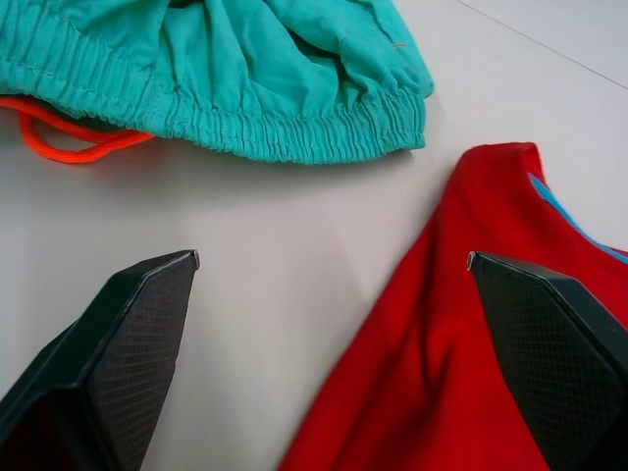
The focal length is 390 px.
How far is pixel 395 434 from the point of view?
0.386ft

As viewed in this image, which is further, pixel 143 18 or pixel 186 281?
pixel 143 18

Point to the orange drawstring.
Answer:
(69, 137)

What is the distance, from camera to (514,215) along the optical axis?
171 mm

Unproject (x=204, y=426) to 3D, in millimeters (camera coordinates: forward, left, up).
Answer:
(112, 33, -58)

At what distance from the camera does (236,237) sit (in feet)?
0.49

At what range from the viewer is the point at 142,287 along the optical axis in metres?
0.07

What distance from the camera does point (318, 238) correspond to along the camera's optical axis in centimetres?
15.4

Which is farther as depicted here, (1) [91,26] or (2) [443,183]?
(2) [443,183]

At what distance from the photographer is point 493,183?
176 millimetres

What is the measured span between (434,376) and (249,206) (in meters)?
0.09

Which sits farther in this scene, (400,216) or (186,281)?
(400,216)

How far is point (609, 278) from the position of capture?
0.17 m

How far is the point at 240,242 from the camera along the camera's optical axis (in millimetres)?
148

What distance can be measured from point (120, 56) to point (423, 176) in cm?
13.0

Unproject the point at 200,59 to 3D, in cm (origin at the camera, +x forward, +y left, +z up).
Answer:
(14.7, 4.5, 6.5)

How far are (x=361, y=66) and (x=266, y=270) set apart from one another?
103 millimetres

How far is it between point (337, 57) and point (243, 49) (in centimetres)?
4.6
